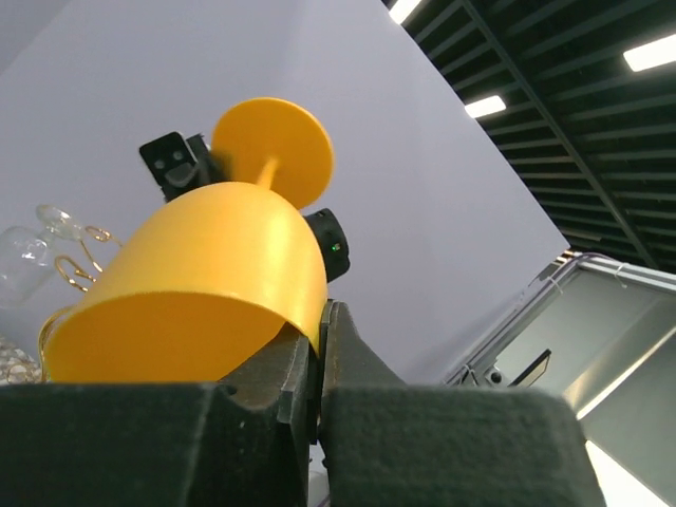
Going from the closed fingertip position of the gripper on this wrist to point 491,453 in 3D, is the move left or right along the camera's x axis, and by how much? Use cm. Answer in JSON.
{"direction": "right", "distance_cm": 1.8}

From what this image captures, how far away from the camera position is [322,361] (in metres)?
0.089

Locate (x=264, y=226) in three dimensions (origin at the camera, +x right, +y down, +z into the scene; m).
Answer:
(-0.025, -0.010, 0.133)

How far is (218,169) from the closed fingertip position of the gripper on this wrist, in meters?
0.146

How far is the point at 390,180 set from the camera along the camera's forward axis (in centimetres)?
82.5

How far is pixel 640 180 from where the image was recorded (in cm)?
232.5

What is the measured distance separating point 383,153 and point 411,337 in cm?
39.5

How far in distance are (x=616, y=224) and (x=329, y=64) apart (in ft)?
9.051

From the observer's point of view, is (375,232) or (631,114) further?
(631,114)

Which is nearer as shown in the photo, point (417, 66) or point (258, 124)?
point (258, 124)

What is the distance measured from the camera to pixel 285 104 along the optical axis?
0.785 ft

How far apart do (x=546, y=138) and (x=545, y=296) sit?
87.55 inches

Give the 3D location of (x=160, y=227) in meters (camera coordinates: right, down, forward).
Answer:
(-0.054, -0.009, 0.124)

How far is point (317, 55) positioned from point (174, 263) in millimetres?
755

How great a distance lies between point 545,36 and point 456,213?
1880 millimetres

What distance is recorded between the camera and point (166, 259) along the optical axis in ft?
0.357

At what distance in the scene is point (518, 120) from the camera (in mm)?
2854

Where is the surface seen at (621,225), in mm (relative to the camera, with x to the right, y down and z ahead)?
(1826, -217, 2673)

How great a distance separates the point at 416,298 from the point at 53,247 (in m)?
0.652

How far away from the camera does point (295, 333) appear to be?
10.7 centimetres

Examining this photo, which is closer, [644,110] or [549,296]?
[549,296]

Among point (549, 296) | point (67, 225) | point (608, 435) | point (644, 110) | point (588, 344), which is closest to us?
point (67, 225)

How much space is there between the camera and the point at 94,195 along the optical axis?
77.0cm

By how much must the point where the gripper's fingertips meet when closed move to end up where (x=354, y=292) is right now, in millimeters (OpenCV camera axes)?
(33, 51, 717)

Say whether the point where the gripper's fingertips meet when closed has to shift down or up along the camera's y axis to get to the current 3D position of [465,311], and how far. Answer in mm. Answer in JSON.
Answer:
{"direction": "down", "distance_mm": 96}

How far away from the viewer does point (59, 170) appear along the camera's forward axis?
29.66 inches

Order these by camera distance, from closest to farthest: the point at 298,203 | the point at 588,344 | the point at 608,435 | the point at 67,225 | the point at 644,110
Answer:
the point at 298,203 < the point at 67,225 < the point at 644,110 < the point at 608,435 < the point at 588,344
